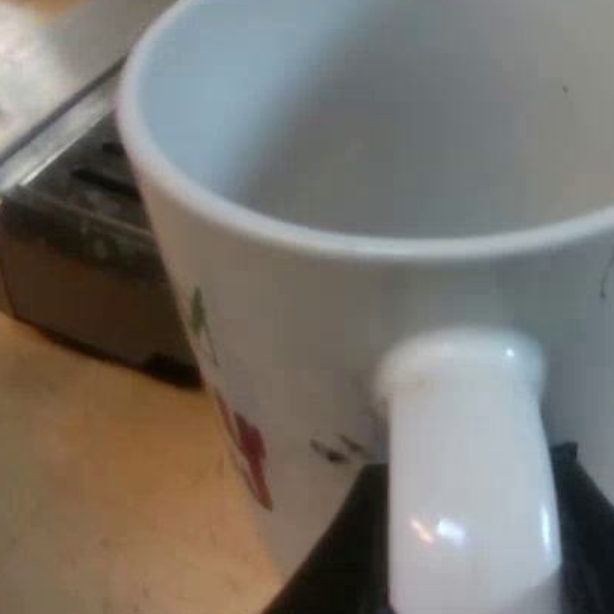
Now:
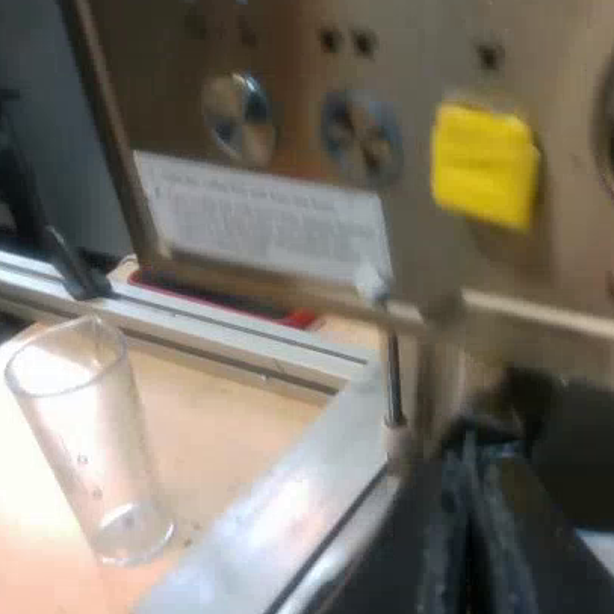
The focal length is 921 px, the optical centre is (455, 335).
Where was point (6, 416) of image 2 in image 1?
out of view
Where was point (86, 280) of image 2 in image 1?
out of view
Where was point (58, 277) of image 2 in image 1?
out of view
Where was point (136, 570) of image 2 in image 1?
out of view
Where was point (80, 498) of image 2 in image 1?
out of view
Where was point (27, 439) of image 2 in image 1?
out of view
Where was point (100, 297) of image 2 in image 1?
out of view
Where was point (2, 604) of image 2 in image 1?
out of view
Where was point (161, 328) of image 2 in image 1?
out of view
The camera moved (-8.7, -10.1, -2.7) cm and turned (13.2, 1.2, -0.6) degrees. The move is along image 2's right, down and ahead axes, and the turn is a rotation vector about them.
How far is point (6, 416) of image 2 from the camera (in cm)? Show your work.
Same point in image 1: out of view, so can't triangulate
Depth ≈ 56.3 cm
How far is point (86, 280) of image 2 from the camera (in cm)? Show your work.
Same point in image 1: out of view, so can't triangulate
Depth ≈ 64.7 cm
